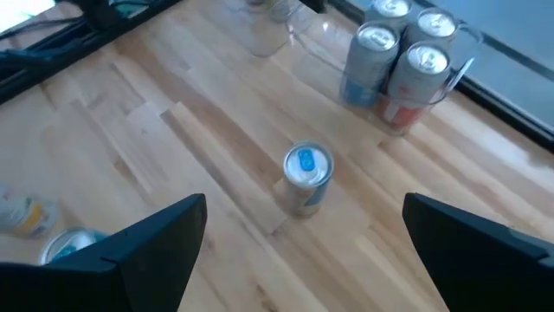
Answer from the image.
If a horizontal line sweeps up the photo from its bottom edge, which would it touch first, the silver-topped can at pixel (x=435, y=26) or the white can at pixel (x=29, y=212)? The white can
If pixels are streamed from the bottom row upward, does the silver-topped can at pixel (x=435, y=26) arrive before the white can at pixel (x=29, y=212)? No
Would it be wrong to say the gripper is to the left of the silver-topped can at pixel (x=435, y=26) in the wrist camera image? No
With the camera turned upside down around its lens axis, which side of the silver-topped can at pixel (x=435, y=26) would the silver can at pixel (x=78, y=237) be on, left or right? Right
During a left-to-right gripper sweep in the camera's view, is the white can at pixel (x=29, y=212) reached after or before the gripper's present spot? Before
